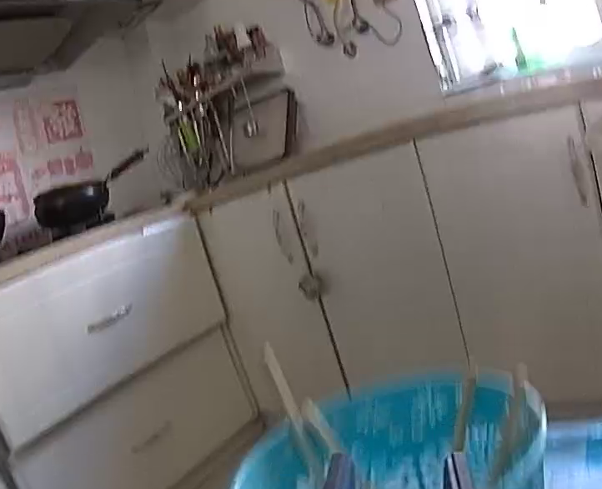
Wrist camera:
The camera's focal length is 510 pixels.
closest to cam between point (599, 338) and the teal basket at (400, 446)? the teal basket at (400, 446)
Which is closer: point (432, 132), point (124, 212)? point (432, 132)
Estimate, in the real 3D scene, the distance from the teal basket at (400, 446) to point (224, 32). 1.927 m
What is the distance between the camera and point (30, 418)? 0.990 m
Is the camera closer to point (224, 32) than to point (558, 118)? no
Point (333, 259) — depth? 1.295 m
